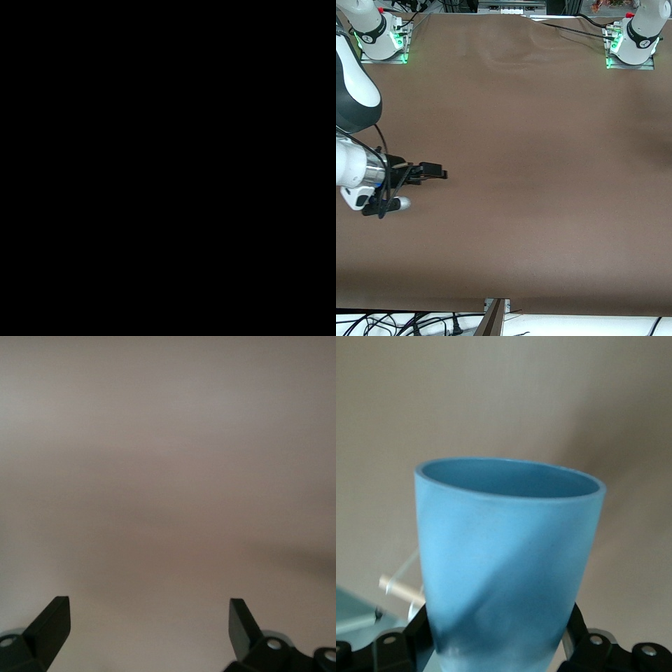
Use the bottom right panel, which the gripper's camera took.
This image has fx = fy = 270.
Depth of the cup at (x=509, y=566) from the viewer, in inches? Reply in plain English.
In this image, the depth of the cup at (x=509, y=566) is roughly 3.7 inches.
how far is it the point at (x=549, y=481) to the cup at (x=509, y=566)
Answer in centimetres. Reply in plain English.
The vector from the point at (x=549, y=481) to the cup at (x=509, y=566) has a length of 6.6 centimetres.
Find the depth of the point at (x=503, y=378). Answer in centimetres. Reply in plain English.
Measured from the camera, the point at (x=503, y=378) is 38.0 centimetres away.
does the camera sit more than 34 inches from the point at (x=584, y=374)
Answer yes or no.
No.
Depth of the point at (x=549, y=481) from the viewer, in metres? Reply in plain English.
In camera coordinates, the point at (x=549, y=481) has a depth of 0.145 metres.
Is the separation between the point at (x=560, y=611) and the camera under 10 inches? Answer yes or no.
Yes.
